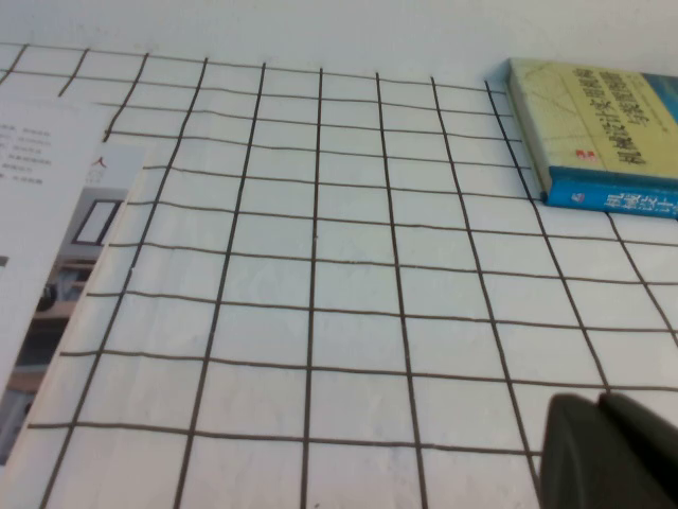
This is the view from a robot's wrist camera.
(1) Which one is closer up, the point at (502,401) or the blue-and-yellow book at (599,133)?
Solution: The point at (502,401) is in front.
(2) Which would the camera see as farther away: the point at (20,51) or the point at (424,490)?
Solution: Probably the point at (20,51).
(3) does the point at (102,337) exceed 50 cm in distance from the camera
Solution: No
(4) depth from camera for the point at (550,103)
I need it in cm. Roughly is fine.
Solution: Close to 48 cm.
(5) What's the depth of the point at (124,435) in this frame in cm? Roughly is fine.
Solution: 27 cm, roughly.
